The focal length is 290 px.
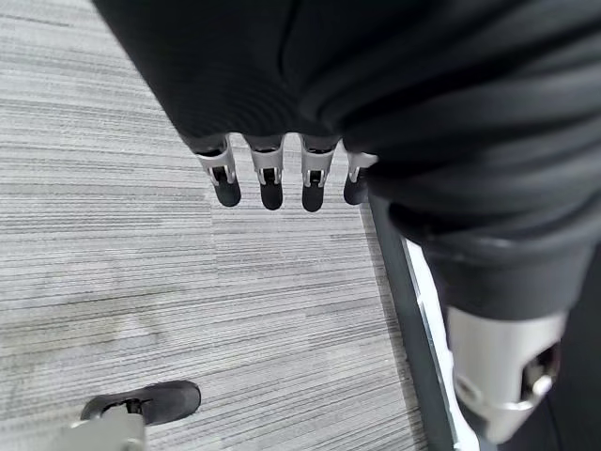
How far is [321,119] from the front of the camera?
2.89 inches

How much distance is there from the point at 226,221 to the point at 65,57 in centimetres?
48.3

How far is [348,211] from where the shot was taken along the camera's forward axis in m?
0.809

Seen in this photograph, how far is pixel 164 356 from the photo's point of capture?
55.3 cm

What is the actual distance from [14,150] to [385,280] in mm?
854

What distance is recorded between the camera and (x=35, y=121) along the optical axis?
0.563 metres

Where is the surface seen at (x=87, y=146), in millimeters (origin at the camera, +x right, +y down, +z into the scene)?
(-444, -198, 591)

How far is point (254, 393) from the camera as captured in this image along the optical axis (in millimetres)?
596

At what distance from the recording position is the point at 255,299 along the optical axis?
64.9 cm

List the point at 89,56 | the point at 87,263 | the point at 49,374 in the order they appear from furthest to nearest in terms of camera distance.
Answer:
1. the point at 89,56
2. the point at 87,263
3. the point at 49,374

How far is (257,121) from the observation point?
86 mm

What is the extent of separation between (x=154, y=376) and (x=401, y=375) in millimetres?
574

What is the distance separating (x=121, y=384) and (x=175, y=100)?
1.971 feet

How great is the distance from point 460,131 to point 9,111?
2.666 feet

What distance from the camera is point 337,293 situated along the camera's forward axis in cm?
73.4

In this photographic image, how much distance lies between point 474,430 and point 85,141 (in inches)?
29.79

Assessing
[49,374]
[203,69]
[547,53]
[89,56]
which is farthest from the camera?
[89,56]

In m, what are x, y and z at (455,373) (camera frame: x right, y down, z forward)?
(0.041, 0.036, 0.080)

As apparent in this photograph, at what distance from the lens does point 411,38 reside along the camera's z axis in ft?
0.132

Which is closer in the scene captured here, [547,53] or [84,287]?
[547,53]

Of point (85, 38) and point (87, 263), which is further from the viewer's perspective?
point (85, 38)

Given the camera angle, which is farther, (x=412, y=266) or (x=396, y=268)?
(x=396, y=268)

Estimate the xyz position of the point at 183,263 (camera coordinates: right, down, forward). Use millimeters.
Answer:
(-257, 42, 609)
